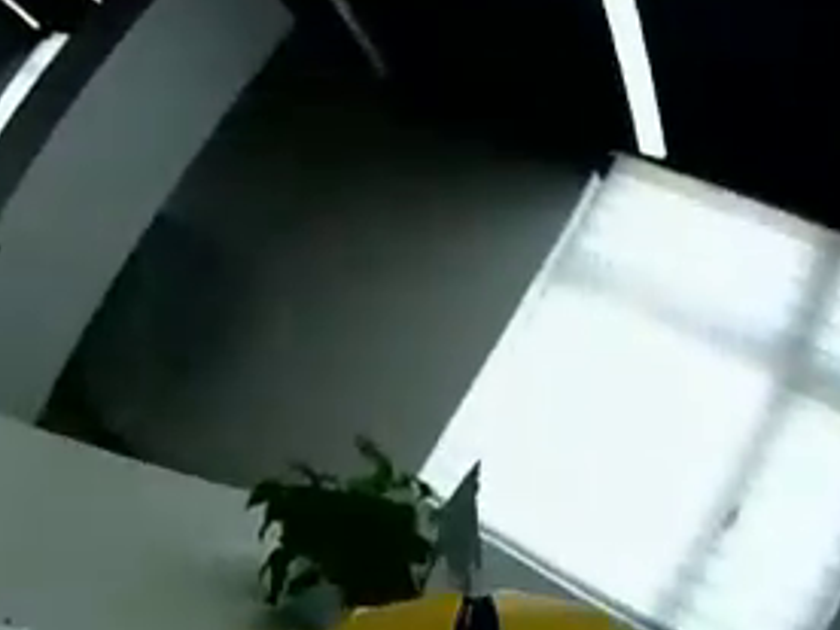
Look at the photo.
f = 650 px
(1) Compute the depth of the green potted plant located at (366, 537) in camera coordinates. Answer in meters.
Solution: ~1.035 m
